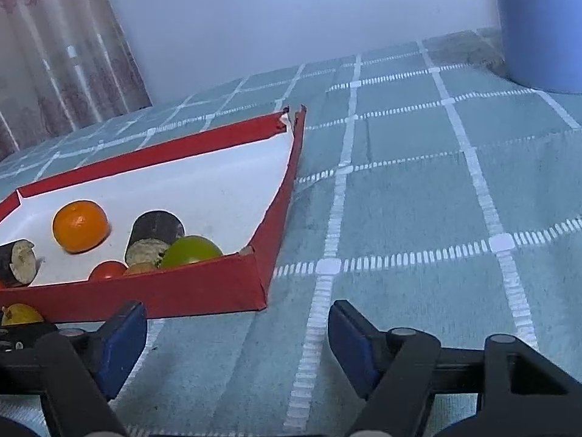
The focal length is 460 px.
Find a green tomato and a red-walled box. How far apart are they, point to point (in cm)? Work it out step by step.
Green tomato: pixel (190, 249), depth ≈ 23.2 cm
Red-walled box: pixel (224, 181), depth ≈ 36.3 cm
Gap in the image plane ≈ 4.3 cm
Depth gap = 36.3 - 23.2 = 13.1 cm
Straight-line distance = sqrt(gap in the image plane^2 + depth gap^2) = sqrt(4.3^2 + 13.1^2) = 13.8 cm
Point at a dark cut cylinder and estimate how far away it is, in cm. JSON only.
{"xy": [157, 230], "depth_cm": 26.4}
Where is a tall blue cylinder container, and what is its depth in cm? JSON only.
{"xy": [569, 27], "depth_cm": 27.9}
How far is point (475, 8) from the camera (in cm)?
86.2
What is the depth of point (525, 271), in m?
0.173
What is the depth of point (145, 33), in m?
1.366
